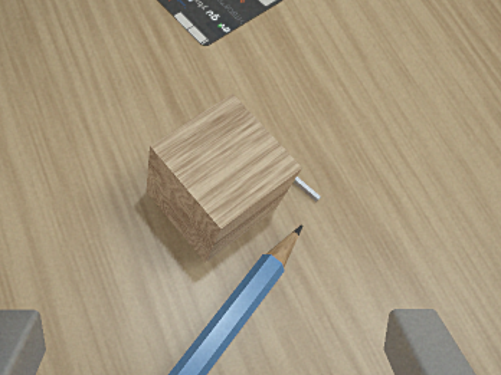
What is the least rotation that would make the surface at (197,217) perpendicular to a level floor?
0°

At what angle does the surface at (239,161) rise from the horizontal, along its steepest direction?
0°

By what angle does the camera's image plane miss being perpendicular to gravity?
28°

